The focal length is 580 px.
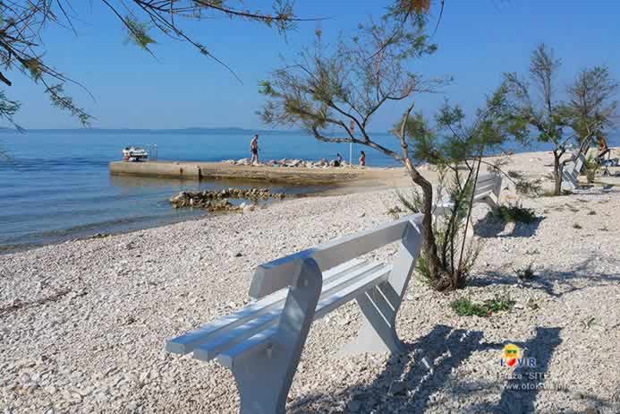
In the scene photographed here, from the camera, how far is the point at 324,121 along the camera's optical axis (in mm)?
5363

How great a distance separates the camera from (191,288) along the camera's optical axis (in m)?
6.01

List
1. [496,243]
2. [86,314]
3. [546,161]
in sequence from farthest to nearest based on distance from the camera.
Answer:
[546,161] → [496,243] → [86,314]

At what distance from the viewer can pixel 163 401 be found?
11.1 feet

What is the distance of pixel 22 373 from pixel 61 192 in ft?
67.6

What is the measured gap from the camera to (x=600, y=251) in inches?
255

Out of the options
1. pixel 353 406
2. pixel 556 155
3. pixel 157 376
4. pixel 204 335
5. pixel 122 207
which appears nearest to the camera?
pixel 204 335

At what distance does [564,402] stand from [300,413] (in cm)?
139

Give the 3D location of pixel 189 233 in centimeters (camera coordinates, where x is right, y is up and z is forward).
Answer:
(-220, -48, 1047)

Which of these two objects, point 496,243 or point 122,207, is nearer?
point 496,243

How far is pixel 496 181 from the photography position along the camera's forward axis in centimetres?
955

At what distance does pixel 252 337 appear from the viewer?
2633 mm

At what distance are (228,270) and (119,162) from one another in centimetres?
2505

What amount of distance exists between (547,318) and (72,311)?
4.22m

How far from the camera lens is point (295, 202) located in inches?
691

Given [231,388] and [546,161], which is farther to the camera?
[546,161]

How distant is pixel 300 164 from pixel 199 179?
633 centimetres

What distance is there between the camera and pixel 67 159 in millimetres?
44594

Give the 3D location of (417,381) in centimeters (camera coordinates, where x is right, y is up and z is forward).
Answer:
(64, -103, 342)

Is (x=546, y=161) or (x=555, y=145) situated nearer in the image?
(x=555, y=145)

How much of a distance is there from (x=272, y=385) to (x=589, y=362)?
2.03 meters

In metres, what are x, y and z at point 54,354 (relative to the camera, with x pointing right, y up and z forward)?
(-1.91, -1.10, 4.29)

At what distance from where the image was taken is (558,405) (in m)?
3.00
